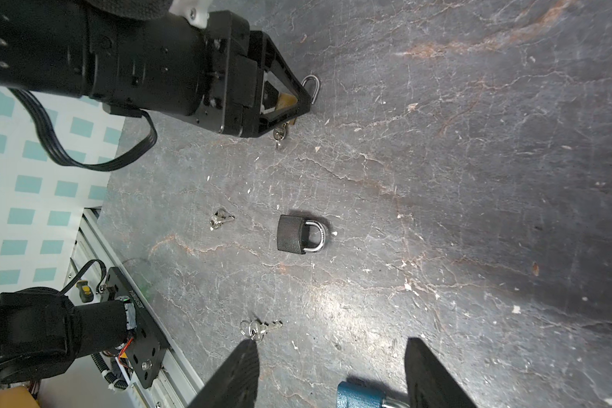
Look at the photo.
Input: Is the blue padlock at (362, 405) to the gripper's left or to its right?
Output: Easy: right.
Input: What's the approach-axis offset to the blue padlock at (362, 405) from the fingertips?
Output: Around 4.4 cm to go.
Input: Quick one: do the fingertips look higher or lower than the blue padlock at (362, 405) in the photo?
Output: The fingertips are higher in the photo.
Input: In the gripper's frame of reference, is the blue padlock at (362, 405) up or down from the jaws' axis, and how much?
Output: It's 11.1 cm down.
